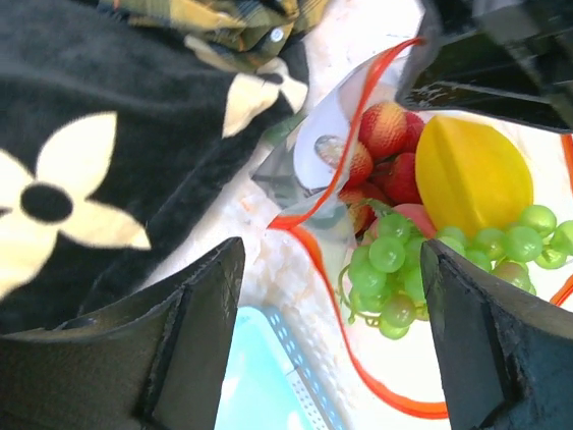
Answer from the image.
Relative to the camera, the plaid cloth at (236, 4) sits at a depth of 29.1 cm.
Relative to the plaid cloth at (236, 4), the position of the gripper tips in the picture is lower.
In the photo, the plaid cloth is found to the left of the gripper.
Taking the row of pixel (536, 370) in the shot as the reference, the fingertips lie above it.
